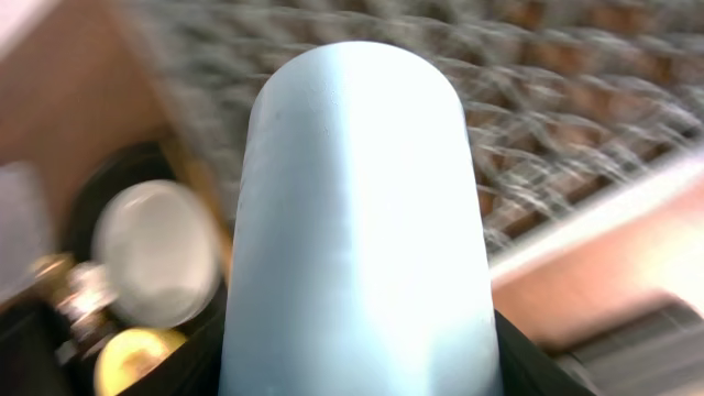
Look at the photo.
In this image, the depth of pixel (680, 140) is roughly 291 mm.
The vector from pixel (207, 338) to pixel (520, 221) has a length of 326 mm.
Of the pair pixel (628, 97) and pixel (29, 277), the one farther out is pixel (29, 277).
